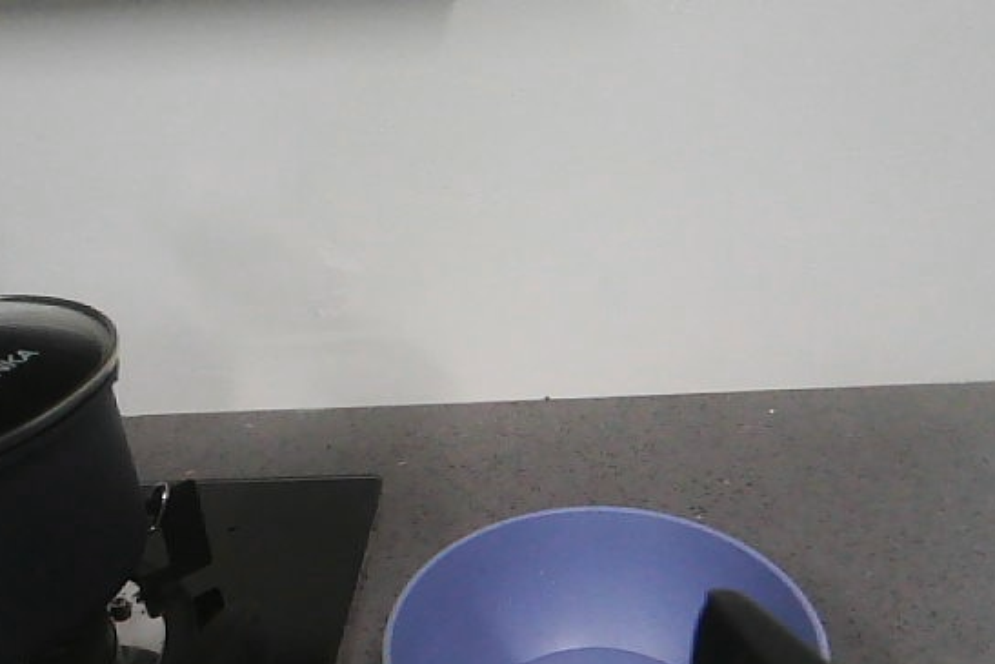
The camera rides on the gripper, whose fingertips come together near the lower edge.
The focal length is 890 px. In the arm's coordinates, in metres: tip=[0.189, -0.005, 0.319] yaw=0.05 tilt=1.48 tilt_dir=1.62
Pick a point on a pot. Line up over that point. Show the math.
Pot: pixel (22, 519)
Spot straight below the gripper: below the image
Gap right in the image ≈ -0.161 m
Gap up in the image ≈ 0.167 m
Image right, in the arm's axes = (cos(yaw), sin(yaw)) = (cos(0.05), sin(0.05)) = (0.999, 0.050)
Image up, in the arm's axes = (-sin(yaw), cos(yaw)) = (-0.050, 0.999)
Move = gap right × image right + gap up × image up = -0.161 × (0.999, 0.050) + 0.167 × (-0.050, 0.999) = (-0.169, 0.159) m
Goal = tip + move = (0.189, -0.005) + (-0.169, 0.159) = (0.020, 0.154) m
Length of the move = √((-0.169)² + 0.159²) = 0.232 m
Lined up to begin with (within 0.02 m)? 0.232 ≥ 0.02, so no
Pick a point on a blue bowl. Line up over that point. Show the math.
Blue bowl: pixel (541, 637)
Spot straight below the gripper: below the image
Gap right in the image ≈ 0.010 m
Gap up in the image ≈ 0.212 m
Image right, in the arm's axes = (cos(yaw), sin(yaw)) = (cos(0.05), sin(0.05)) = (0.999, 0.050)
Image up, in the arm's axes = (-sin(yaw), cos(yaw)) = (-0.050, 0.999)
Move = gap right × image right + gap up × image up = 0.010 × (0.999, 0.050) + 0.212 × (-0.050, 0.999) = (-0.001, 0.212) m
Goal = tip + move = (0.189, -0.005) + (-0.001, 0.212) = (0.188, 0.207) m
Length of the move = √((-0.001)² + 0.212²) = 0.212 m
Lined up to begin with (within 0.02 m)? 0.212 ≥ 0.02, so no
